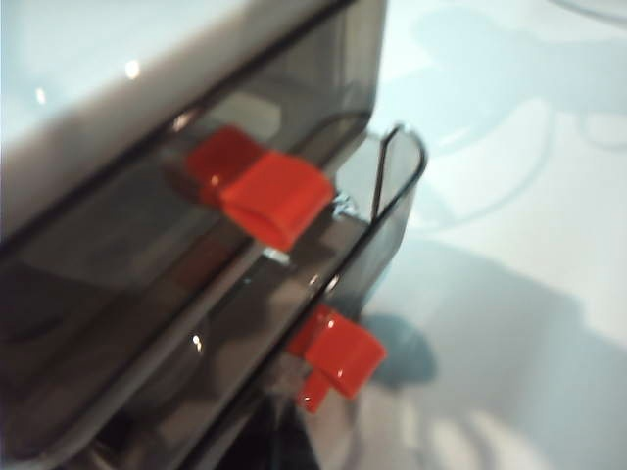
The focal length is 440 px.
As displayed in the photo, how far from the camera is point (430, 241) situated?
0.775 ft

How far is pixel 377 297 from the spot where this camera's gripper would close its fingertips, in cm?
12.7

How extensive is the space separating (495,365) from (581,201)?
0.390 ft

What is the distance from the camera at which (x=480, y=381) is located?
7.51 inches

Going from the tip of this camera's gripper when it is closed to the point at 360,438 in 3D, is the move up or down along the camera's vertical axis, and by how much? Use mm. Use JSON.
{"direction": "down", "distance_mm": 42}

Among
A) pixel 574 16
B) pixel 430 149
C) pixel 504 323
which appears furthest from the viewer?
pixel 574 16

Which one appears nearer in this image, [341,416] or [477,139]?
[341,416]

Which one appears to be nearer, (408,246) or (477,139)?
(408,246)

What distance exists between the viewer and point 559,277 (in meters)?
0.222

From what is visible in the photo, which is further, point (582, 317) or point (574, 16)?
point (574, 16)

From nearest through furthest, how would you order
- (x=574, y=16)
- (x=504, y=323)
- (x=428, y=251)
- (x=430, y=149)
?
1. (x=504, y=323)
2. (x=428, y=251)
3. (x=430, y=149)
4. (x=574, y=16)

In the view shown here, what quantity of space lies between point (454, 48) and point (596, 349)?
0.250 m

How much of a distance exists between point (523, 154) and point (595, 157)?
1.68 inches

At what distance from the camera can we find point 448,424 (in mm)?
180

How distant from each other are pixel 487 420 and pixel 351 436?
0.056 meters

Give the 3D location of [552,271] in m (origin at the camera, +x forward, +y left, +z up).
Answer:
(0.224, -0.115, -0.018)

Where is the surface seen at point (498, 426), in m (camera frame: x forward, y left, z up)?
(0.180, -0.071, -0.076)

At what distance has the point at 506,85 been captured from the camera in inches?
12.61

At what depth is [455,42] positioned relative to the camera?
356 millimetres

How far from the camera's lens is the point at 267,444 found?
3.15 inches

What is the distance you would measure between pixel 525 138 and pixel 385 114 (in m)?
0.091

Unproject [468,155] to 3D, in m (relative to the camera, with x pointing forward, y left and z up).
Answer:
(0.276, -0.091, 0.050)

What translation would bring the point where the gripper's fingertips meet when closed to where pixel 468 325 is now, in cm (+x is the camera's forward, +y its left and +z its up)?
(11.1, -7.7, -0.4)

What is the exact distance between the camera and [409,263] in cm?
22.8

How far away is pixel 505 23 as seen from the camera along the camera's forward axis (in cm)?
37.3
